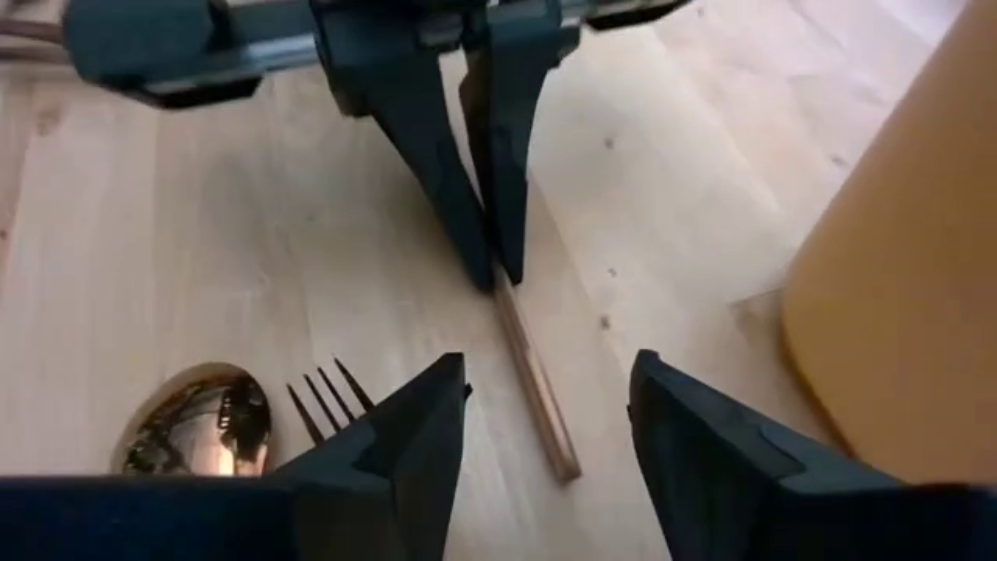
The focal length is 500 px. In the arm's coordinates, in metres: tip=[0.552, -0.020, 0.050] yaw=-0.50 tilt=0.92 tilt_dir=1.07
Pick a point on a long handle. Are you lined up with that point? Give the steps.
Long handle: at (549, 419)
Spot straight below the gripper: (534, 434)
Offset right in the picture ≈ 0.004 m
Offset up in the picture ≈ 0.005 m
Picture right, in the arm's axes = (cos(yaw), sin(yaw)) = (cos(-0.50), sin(-0.50)) = (0.878, -0.479)
Picture up, in the arm's axes = (-sin(yaw), cos(yaw)) = (0.479, 0.878)
Move = offset right · picture right + offset up · picture up = 0.004 · (0.878, -0.479) + 0.005 · (0.479, 0.878) = (0.006, 0.002) m
New position = tip + move = (0.552, -0.020) + (0.006, 0.002) = (0.558, -0.018) m
Distance to move = √(0.006² + 0.002²) = 0.006 m
Lined up (within 0.02 m)? 0.006 < 0.02, so yes
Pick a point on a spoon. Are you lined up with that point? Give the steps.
Spoon: at (195, 433)
Spot straight below the gripper: (534, 434)
Offset right in the picture ≈ -0.099 m
Offset up in the picture ≈ -0.003 m
Picture right, in the arm's axes = (cos(yaw), sin(yaw)) = (cos(-0.50), sin(-0.50)) = (0.878, -0.479)
Picture up, in the arm's axes = (-sin(yaw), cos(yaw)) = (0.479, 0.878)
Move = offset right · picture right + offset up · picture up = -0.099 · (0.878, -0.479) + (-0.003) · (0.479, 0.878) = (-0.088, 0.045) m
New position = tip + move = (0.552, -0.020) + (-0.088, 0.045) = (0.464, 0.025) m
Distance to move = √((-0.088)² + 0.045²) = 0.099 m
Lined up (within 0.02 m)? 0.099 ≥ 0.02, so no
